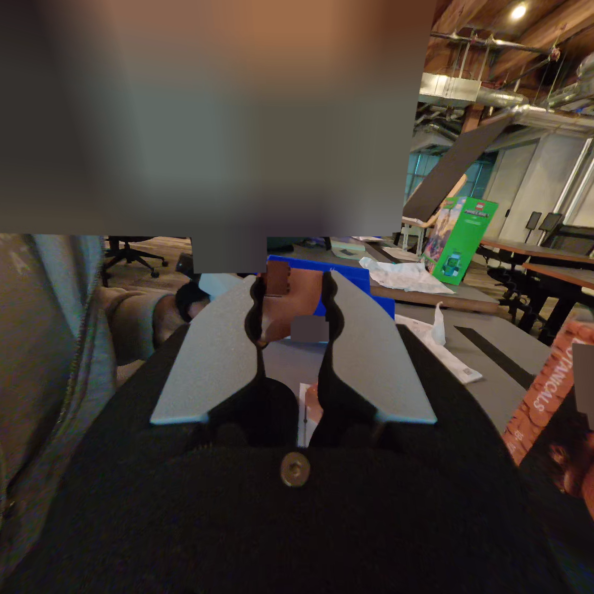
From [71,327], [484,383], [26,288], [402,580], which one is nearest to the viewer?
[402,580]

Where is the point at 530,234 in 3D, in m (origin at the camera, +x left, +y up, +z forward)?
(-4.439, 1.196, 4.733)

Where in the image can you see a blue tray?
(353, 279)

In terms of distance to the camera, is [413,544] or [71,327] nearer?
[413,544]

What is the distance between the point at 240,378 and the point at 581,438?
0.816ft

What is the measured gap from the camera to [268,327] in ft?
0.430

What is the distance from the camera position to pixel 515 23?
332.9cm

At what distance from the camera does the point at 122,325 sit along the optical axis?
11.24 inches

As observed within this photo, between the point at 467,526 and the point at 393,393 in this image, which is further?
the point at 393,393

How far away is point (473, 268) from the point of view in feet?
15.555

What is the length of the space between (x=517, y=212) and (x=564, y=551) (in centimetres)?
639.2

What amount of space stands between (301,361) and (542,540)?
37.0 centimetres

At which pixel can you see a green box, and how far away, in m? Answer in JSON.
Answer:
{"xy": [459, 238], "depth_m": 0.769}

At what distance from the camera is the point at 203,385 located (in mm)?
70

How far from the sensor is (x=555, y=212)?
4.387 meters

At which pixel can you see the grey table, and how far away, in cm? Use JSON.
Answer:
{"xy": [482, 350], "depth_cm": 51.7}

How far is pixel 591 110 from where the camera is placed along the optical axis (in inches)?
158.41

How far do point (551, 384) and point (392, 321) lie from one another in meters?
0.204

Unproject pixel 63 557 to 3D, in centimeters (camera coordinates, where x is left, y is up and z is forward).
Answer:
(3.9, -4.3, 4.1)

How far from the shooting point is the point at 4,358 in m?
0.145
